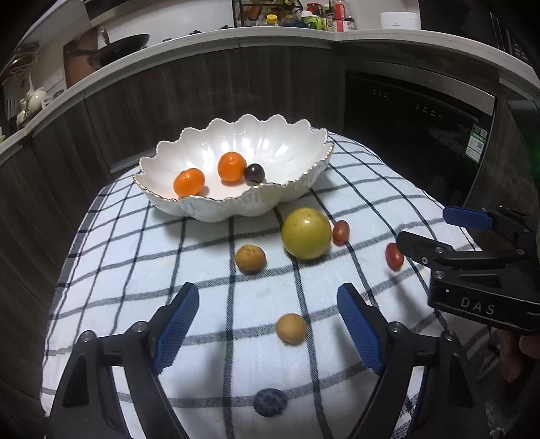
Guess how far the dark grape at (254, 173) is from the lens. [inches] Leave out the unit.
10.9
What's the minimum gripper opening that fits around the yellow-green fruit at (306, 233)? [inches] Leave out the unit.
1.8
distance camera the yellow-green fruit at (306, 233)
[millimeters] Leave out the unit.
175
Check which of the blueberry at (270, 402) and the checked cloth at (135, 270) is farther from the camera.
checked cloth
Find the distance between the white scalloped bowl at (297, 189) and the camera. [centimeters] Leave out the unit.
21.3
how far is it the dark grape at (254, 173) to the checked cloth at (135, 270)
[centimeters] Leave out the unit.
19.7
